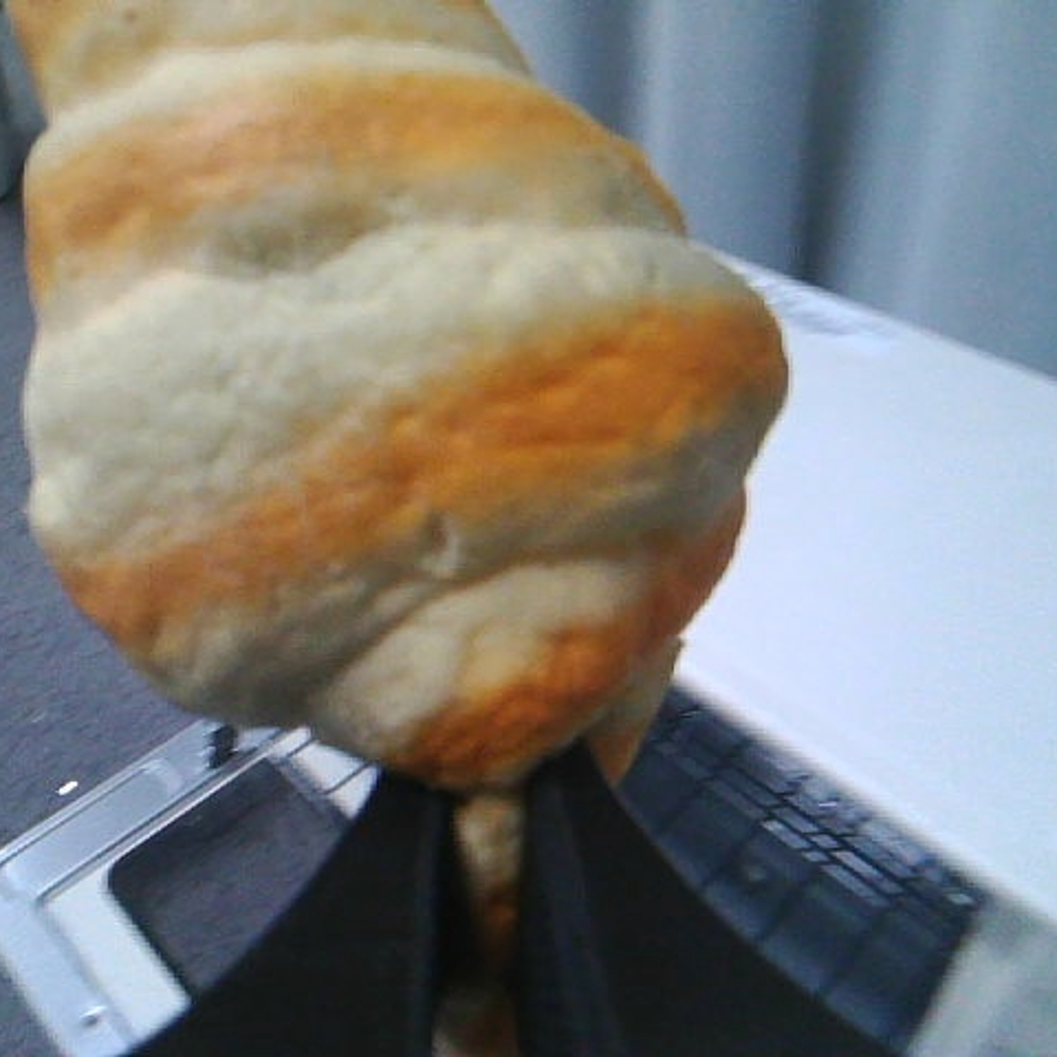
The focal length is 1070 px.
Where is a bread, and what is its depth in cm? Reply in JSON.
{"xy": [404, 401], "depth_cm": 8.8}
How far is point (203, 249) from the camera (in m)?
0.089
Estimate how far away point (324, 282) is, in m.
0.090
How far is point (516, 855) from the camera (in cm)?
9.4
